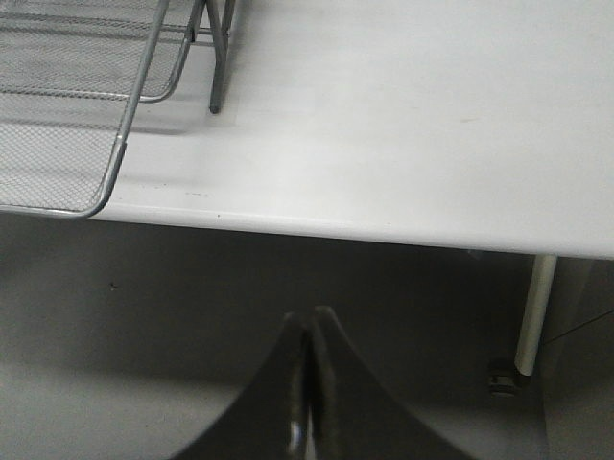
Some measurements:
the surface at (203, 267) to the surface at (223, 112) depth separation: 72.8 centimeters
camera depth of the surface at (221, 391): 106.9 centimeters
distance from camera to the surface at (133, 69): 47.4 centimeters
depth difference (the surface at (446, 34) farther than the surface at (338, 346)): 40.9 centimeters
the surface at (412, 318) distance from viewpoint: 111.4 centimeters
